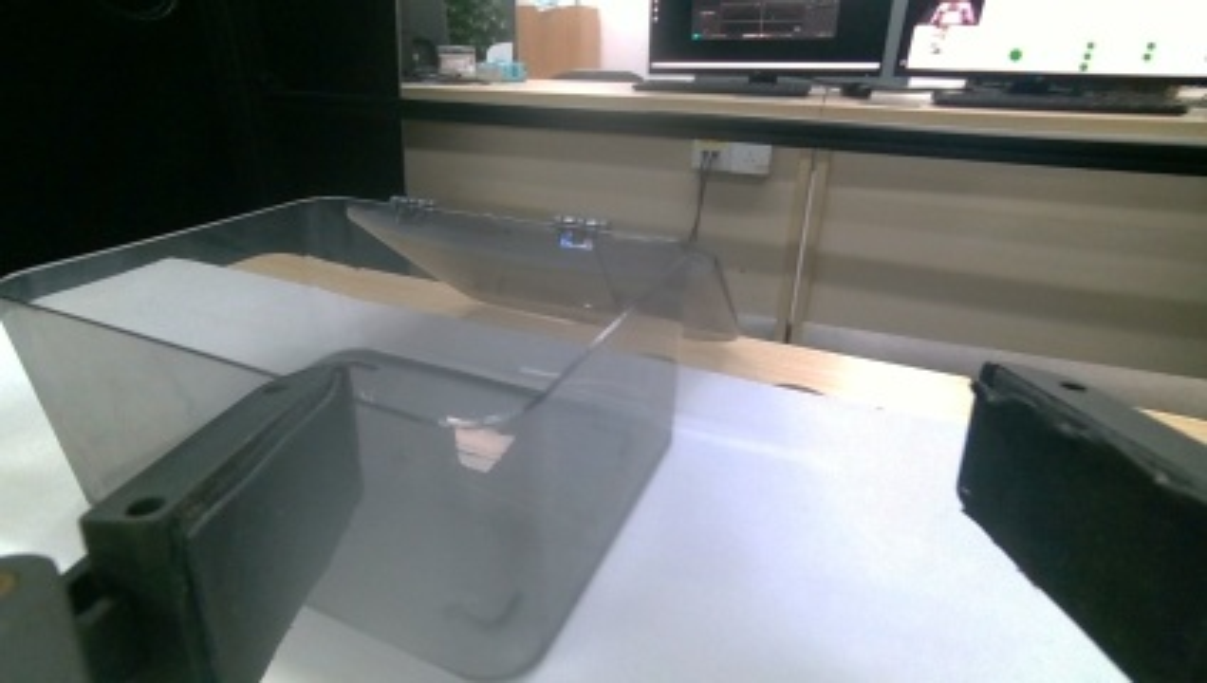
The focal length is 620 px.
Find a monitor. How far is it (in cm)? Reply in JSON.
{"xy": [761, 38], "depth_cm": 157.6}
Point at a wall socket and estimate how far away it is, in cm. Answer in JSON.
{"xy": [744, 160], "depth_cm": 135.1}
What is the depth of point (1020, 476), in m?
0.079
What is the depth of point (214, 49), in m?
1.275
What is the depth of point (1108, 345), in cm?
127.0
